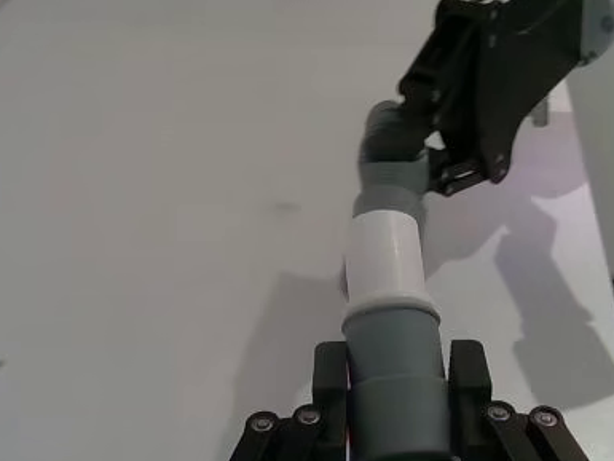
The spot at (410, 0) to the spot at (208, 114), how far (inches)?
about 10.1 inches
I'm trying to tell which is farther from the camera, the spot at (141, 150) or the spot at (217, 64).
the spot at (217, 64)
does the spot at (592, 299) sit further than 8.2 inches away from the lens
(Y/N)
Y
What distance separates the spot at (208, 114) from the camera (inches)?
about 18.4 inches
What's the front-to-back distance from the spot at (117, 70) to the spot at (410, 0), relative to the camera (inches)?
about 4.0 inches
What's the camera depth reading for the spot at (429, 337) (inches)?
about 6.6 inches
